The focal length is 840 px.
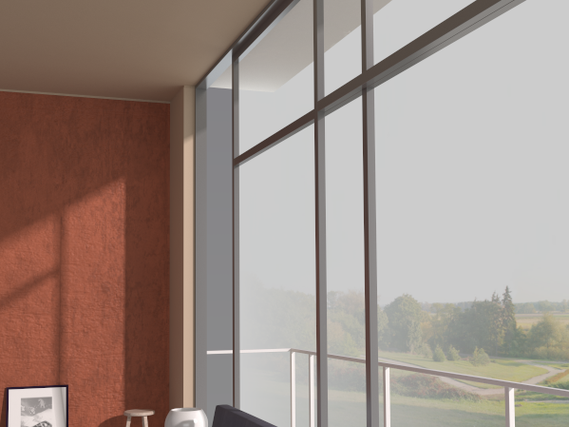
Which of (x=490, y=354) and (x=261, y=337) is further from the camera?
(x=261, y=337)

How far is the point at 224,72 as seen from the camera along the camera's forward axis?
633cm

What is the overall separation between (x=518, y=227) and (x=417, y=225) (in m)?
2.72

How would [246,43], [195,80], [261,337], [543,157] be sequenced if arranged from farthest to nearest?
[261,337]
[543,157]
[195,80]
[246,43]

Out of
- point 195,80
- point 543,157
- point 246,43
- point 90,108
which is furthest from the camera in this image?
point 543,157

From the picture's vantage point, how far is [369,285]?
3531mm

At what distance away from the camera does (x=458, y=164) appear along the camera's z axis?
74.9ft

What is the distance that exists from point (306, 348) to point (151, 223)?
17.3 m

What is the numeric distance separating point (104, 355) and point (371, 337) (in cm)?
386

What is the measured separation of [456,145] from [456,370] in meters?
6.08

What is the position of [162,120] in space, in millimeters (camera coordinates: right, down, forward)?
(-1023, -783, 7198)

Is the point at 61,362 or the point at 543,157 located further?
the point at 543,157

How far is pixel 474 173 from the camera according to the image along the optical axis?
22632mm

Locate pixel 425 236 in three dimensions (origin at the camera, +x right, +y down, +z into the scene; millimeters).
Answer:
(3862, 627, 22966)

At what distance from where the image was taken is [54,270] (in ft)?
22.3

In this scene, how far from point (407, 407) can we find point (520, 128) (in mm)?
8101

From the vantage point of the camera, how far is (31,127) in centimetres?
686

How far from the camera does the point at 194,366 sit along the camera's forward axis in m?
6.49

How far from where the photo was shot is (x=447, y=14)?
918 inches

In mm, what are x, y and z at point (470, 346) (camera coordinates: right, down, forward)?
(4982, 3559, 22234)

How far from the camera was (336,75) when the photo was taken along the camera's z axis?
2435cm

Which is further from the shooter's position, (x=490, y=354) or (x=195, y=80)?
(x=490, y=354)

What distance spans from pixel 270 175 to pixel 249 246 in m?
2.18
